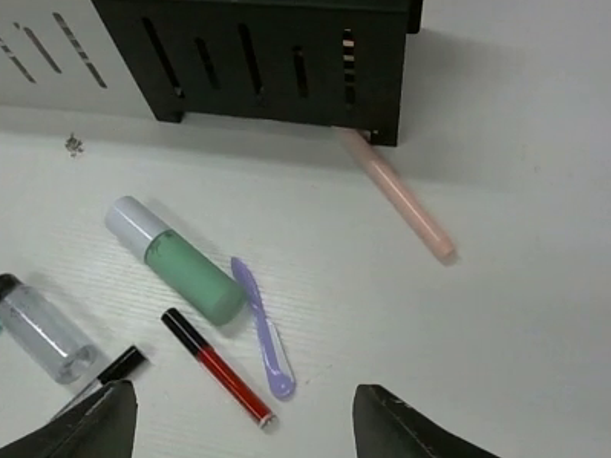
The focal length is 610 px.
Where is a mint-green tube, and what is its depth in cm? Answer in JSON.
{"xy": [178, 261], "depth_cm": 40.5}
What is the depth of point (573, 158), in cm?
40.3
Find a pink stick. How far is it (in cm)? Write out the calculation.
Location: (400, 199)
Opposite edges: (344, 128), (454, 261)
Size in pixels = sqrt((454 - 344)**2 + (261 - 128)**2) = 173 px
True size ~ 12.3 cm
Depth = focal length * true size / size in pixels = 610 * 12.3 / 173 = 43.4 cm
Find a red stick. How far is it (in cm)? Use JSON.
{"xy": [216, 365], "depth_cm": 39.7}
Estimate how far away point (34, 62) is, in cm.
43.8
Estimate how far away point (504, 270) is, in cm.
39.0
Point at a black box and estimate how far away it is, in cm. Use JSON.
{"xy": [262, 31], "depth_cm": 35.0}
